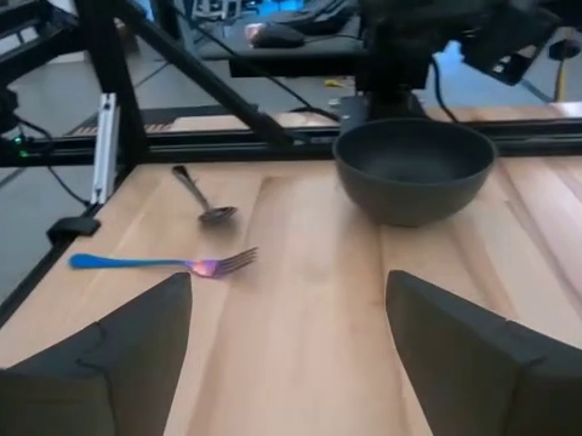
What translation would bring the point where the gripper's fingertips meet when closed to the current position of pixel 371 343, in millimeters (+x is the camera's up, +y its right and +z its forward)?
(-74, 59, 190)

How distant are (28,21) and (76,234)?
439mm

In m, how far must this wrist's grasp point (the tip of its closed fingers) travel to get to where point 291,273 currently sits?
0.257

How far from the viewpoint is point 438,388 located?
85 mm

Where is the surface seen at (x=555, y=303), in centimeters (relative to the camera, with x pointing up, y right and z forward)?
(-6.7, 20.6, 32.5)

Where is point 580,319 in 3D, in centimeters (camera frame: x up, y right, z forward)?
(-7.6, 21.5, 31.2)

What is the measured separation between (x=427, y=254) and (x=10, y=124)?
0.629 meters

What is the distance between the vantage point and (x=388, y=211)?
0.366 metres

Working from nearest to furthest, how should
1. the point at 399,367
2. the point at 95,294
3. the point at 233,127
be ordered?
the point at 399,367 → the point at 95,294 → the point at 233,127

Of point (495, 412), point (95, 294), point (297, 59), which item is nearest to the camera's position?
point (495, 412)

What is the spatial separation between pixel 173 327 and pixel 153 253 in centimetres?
33.3

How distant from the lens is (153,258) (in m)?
0.391

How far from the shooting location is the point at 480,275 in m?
0.353

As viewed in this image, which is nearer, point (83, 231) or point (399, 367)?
point (399, 367)

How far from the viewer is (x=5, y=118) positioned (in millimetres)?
567

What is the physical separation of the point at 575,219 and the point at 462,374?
416mm

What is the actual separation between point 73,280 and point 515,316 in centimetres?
39.0

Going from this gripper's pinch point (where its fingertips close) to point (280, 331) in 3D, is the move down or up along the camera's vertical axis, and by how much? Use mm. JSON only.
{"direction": "down", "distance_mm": 70}

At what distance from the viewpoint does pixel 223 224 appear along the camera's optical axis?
433 millimetres

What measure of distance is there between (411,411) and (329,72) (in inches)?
27.31

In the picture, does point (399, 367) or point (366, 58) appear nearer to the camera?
point (399, 367)

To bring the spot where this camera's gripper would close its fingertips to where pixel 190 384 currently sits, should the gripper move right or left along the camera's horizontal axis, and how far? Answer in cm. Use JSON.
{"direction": "left", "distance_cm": 7.2}

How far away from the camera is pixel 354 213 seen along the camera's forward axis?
1.439ft

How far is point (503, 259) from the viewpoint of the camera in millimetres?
369

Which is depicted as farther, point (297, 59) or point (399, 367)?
point (297, 59)

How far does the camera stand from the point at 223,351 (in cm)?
29.6

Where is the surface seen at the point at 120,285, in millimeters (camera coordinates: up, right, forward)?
(-64, -163, 361)
